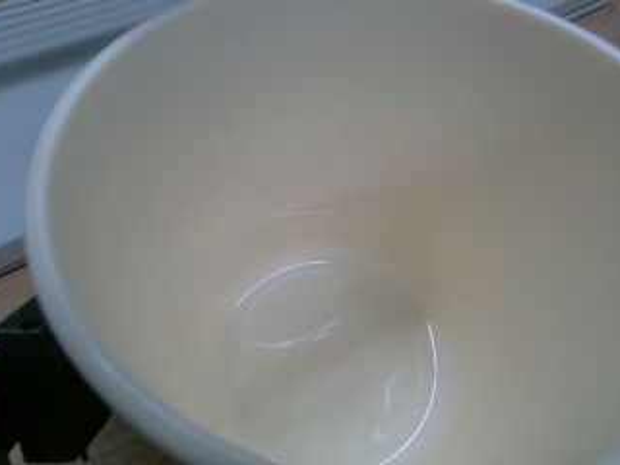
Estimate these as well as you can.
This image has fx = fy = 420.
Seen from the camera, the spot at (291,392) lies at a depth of 102 mm.
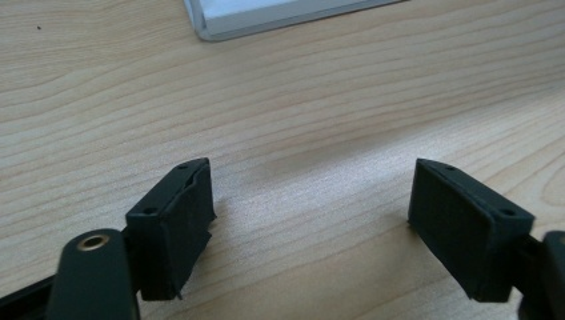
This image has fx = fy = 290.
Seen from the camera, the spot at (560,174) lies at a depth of 116 mm.
